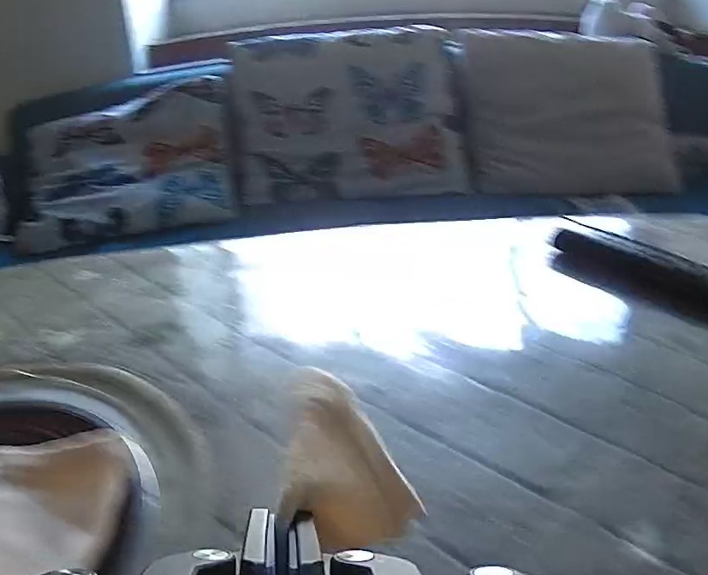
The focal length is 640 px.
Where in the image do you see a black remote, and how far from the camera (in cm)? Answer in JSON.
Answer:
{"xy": [646, 277], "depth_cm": 43.3}

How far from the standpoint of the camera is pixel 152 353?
390mm

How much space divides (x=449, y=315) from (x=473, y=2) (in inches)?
90.56

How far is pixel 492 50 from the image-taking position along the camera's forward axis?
1654 millimetres

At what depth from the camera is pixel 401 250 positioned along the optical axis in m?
0.51

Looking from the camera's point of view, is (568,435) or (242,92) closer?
(568,435)

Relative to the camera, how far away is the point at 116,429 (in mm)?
322

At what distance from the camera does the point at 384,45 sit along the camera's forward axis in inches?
64.44

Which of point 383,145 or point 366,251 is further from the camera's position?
point 383,145

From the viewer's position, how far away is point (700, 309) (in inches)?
15.61

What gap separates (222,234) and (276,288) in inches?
43.87

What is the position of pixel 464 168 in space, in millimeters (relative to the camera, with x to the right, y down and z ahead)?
(304, -329, 1708)

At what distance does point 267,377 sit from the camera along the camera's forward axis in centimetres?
35.8

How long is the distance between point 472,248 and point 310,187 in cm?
121.8

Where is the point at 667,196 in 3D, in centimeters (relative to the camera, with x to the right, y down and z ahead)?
(85.8, -26.9, 158.2)

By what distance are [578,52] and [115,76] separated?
1391 mm

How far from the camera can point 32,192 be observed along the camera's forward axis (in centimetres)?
165.7

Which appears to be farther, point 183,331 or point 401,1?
point 401,1
